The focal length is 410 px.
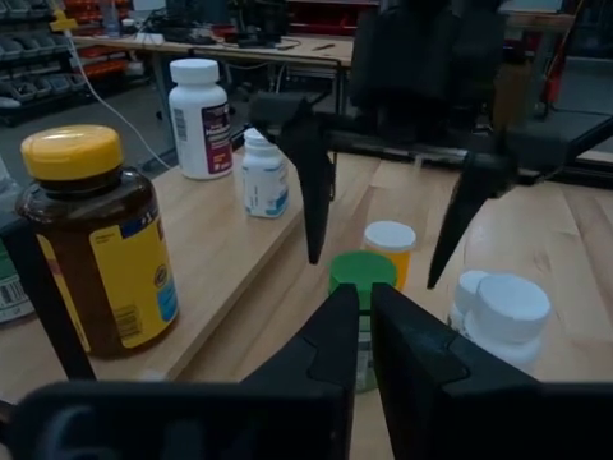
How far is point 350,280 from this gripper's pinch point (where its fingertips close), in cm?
15.4

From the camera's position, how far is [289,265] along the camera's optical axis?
1.450 ft

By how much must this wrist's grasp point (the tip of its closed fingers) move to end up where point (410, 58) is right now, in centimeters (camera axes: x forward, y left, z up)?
(7.7, -3.0, 9.8)

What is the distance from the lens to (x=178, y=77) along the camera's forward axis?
45.2cm

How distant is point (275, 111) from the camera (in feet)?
0.803

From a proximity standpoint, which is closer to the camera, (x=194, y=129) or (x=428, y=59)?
(x=428, y=59)

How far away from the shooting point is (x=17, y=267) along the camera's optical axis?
6.26 inches

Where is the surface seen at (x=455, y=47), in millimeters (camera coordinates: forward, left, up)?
(184, -68, 83)

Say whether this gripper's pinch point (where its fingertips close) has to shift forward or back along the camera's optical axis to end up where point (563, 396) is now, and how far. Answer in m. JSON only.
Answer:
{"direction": "back", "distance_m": 0.074}

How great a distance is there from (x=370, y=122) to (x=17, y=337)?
0.276 meters

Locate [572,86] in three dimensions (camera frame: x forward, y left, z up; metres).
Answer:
(4.041, -2.720, 1.470)

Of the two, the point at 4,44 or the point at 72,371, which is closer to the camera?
the point at 72,371

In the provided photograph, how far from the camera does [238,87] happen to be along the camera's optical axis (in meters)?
3.717

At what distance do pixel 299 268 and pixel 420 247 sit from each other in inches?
5.69

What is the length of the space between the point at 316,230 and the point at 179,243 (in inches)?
7.23

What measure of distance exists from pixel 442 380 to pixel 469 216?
189mm

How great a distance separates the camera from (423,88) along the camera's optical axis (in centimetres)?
18.7

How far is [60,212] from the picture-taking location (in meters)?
0.223

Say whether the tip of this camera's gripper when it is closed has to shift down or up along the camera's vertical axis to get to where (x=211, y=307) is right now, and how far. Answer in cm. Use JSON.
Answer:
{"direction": "down", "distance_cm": 3.8}

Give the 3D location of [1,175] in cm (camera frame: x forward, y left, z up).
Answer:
(27.5, 19.4, 3.5)

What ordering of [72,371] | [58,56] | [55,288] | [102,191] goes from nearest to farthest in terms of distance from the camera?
[55,288] < [72,371] < [102,191] < [58,56]

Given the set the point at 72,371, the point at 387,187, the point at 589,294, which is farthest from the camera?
the point at 387,187

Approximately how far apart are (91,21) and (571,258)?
2.785m

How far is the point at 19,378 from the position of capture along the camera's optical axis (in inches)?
10.29

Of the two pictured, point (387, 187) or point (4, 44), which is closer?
point (387, 187)

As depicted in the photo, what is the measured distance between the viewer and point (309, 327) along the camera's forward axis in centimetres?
7.8
